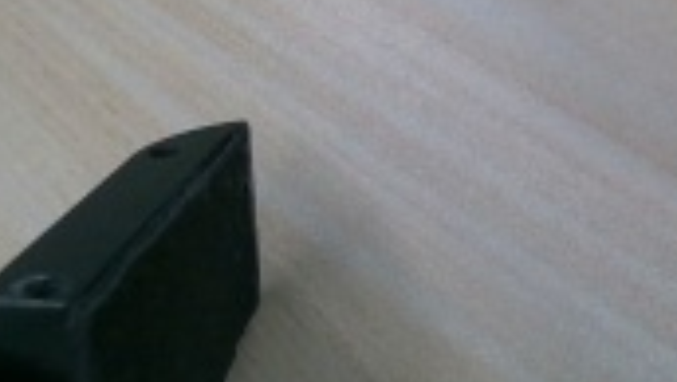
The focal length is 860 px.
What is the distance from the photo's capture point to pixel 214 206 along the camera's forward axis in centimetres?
8.2

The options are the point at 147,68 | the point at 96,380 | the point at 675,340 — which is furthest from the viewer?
the point at 147,68

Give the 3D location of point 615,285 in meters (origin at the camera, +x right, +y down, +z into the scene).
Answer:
(0.034, 0.012, 0.103)

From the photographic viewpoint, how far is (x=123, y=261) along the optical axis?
69mm

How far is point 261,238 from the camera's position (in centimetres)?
11.3

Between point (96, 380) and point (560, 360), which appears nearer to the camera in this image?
point (96, 380)

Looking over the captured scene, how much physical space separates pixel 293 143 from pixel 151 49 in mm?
27

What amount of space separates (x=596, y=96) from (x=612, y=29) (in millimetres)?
11

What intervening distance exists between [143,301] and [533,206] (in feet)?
0.18

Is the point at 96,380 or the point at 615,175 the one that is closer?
the point at 96,380

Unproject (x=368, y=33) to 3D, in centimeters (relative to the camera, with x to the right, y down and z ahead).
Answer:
(0.4, -2.3, 12.3)

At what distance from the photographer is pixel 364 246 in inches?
4.34

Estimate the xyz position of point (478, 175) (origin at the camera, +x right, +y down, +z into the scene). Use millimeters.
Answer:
(18, -2, 111)

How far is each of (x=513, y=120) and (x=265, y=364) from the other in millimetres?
44

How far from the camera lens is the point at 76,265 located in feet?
0.22

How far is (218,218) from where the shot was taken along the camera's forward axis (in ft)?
0.27

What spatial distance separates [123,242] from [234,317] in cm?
2.7

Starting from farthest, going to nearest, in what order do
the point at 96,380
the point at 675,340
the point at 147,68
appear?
the point at 147,68, the point at 675,340, the point at 96,380

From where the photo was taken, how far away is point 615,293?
102 millimetres

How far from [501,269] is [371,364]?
0.02 meters

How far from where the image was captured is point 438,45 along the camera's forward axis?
12.0cm

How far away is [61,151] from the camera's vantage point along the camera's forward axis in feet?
0.40

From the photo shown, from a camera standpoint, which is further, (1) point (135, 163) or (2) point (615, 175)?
(2) point (615, 175)
